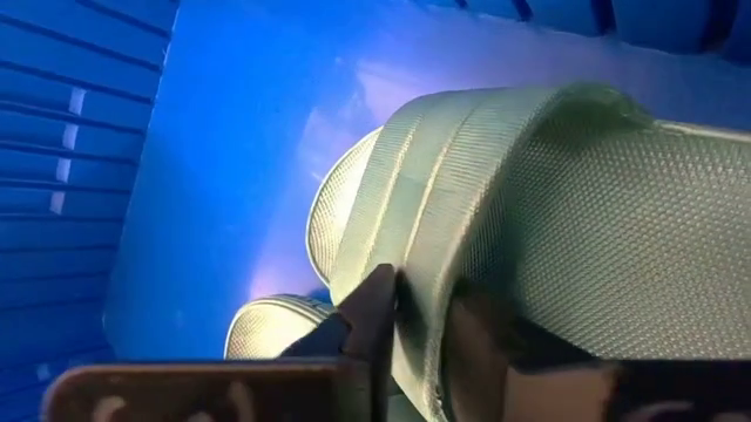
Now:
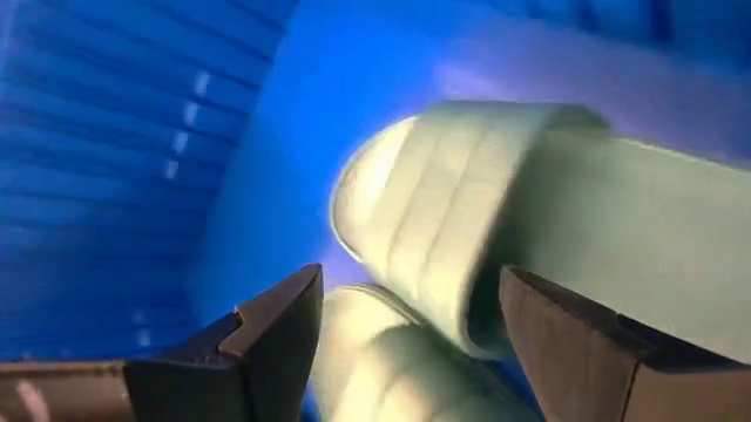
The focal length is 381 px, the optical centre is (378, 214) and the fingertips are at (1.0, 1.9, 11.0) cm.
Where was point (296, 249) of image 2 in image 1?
[227, 275]
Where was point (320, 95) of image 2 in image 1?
[227, 103]
